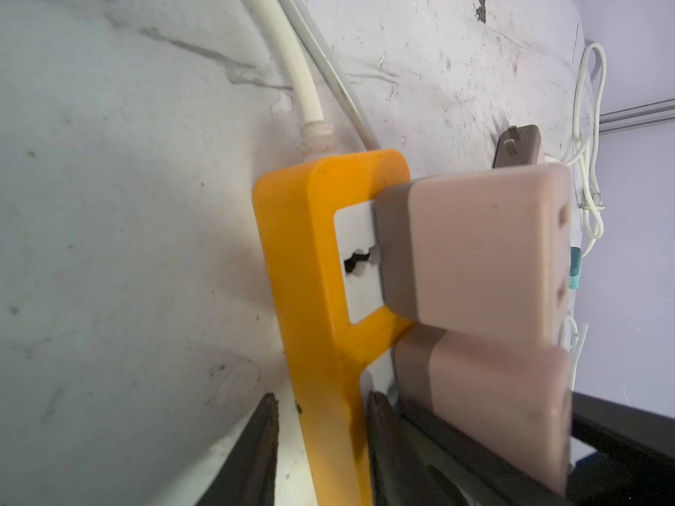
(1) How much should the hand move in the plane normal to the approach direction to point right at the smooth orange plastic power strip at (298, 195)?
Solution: left by 0.6 cm / up by 6.5 cm
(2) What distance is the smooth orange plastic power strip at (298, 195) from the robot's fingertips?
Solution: 6.7 cm
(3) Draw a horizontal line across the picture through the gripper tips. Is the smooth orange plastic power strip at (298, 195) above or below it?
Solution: above
